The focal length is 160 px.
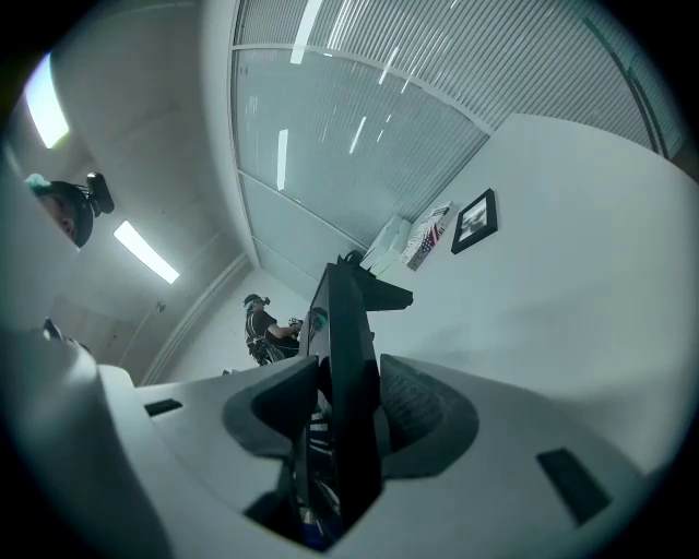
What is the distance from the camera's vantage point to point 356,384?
97mm

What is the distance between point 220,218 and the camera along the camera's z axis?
2.163 metres

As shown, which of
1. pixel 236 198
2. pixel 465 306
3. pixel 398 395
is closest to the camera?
pixel 398 395

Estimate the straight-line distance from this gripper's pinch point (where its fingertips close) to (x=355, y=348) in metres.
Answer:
0.012

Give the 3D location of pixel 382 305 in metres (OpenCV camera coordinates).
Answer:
(0.035, 0.029, 0.170)

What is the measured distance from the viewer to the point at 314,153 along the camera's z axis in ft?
2.960

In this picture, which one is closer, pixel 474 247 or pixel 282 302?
pixel 474 247

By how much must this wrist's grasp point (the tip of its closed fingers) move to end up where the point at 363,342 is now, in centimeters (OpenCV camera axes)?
(1.7, -0.7, 0.7)

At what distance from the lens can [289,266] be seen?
94.84 inches

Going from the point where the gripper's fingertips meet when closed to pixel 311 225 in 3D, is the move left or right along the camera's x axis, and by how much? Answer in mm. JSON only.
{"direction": "left", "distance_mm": 342}

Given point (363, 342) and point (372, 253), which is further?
point (372, 253)

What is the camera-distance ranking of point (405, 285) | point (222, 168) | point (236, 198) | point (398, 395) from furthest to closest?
point (236, 198)
point (222, 168)
point (405, 285)
point (398, 395)

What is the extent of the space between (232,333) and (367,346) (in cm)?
356.1

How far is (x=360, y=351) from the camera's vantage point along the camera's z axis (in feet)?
0.358

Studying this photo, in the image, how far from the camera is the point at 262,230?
200.6 centimetres

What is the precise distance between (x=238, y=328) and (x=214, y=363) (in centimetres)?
82.3

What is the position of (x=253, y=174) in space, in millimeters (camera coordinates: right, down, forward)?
(-898, -974, 1274)

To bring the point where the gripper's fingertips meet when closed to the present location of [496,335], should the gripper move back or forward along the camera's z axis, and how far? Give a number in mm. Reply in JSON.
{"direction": "forward", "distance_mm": 46}

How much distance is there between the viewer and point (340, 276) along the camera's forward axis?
144mm

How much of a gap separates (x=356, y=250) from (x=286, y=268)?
1625 millimetres

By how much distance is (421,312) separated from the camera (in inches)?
13.45

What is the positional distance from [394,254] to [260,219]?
1.774 metres

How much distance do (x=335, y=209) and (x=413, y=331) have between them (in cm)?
109.4

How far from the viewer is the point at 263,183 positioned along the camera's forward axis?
130.9 centimetres

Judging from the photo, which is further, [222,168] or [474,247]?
[222,168]

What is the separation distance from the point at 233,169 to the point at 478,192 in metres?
2.006

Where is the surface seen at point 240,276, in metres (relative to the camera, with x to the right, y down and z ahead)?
(-2.290, -0.023, 3.114)
